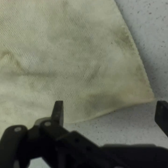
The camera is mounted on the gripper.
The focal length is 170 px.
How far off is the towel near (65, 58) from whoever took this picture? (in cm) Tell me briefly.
21.5 centimetres, roughly.

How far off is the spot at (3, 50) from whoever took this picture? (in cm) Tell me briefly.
20.8 centimetres, roughly.

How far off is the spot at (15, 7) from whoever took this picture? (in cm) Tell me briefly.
19.0 centimetres, roughly.

